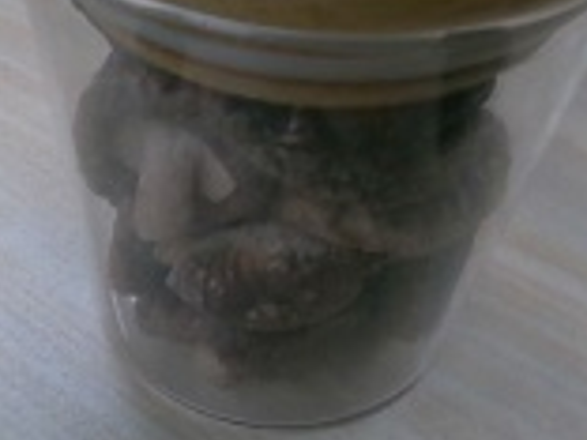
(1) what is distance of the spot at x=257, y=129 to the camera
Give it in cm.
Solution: 8.2
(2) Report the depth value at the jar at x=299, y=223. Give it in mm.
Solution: 93
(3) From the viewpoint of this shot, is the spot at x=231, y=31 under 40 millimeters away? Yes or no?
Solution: No.
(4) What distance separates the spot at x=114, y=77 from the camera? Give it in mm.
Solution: 88
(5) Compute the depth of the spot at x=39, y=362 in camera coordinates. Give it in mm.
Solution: 134
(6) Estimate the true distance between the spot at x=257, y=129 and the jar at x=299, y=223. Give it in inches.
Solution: 0.6
